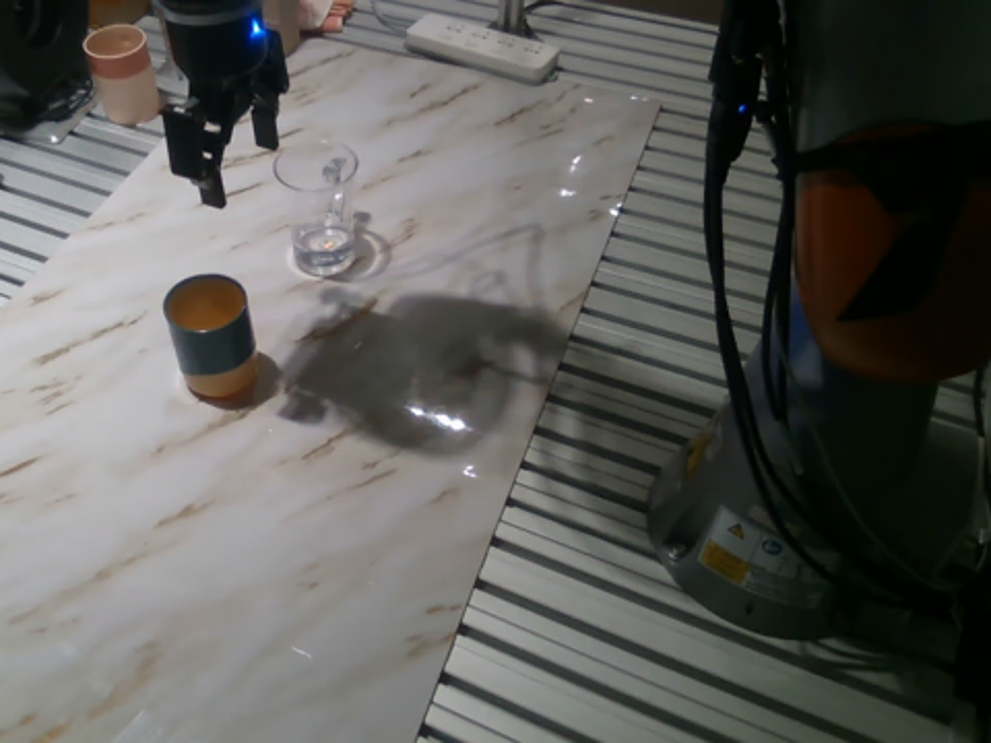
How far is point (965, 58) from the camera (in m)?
0.437
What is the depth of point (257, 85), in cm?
77.5
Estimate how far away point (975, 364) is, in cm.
48.7
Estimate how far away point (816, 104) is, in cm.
48.4
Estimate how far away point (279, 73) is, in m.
0.816
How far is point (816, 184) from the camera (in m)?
0.495
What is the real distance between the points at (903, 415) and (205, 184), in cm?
52.9
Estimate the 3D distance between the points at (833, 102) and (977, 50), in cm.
6.3
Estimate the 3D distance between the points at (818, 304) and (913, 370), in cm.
5.8
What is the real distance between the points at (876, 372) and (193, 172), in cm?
50.0
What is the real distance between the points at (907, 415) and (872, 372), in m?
0.040
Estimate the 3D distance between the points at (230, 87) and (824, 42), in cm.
44.4
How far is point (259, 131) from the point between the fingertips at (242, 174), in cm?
4.7
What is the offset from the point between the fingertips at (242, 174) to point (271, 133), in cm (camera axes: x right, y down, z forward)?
2.4, -3.9, 1.0
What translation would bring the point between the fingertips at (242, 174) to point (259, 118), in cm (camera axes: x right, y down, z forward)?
1.4, -5.0, 0.5
